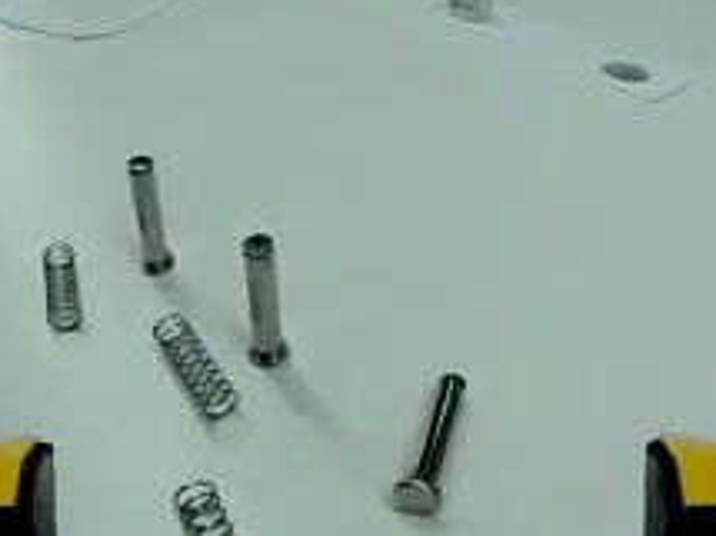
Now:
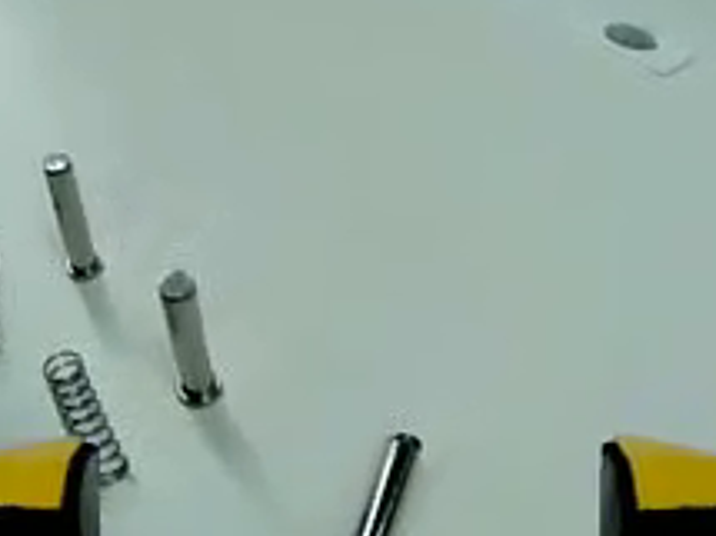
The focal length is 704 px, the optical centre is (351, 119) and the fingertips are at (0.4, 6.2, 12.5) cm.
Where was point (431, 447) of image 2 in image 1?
[475, 388]
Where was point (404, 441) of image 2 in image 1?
[453, 380]
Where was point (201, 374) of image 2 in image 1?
[272, 337]
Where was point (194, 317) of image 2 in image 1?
[274, 274]
